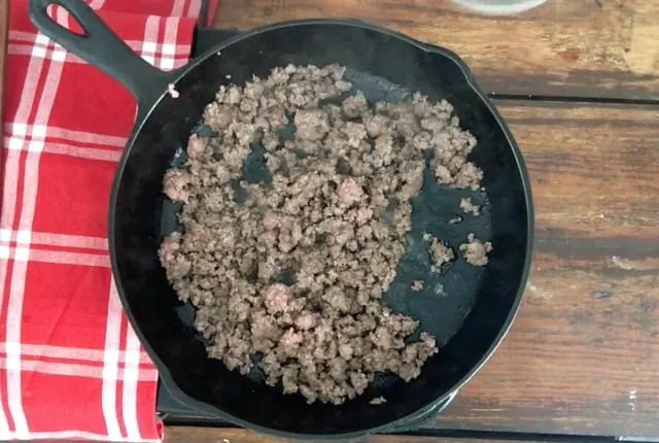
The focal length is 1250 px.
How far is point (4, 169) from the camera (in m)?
0.810
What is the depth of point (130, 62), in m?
0.747
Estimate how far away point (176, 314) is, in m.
0.812
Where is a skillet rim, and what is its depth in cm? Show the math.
Position in the image: (287, 25)
Edges: (117, 291), (519, 151)
Span in pixels = sqrt((519 - 117)^2 + (291 - 151)^2) = 426 px
Actual span: about 26.0 cm
Depth = focal length * actual span / span in pixels = 1250 * 26.0 / 426 = 76.3 cm
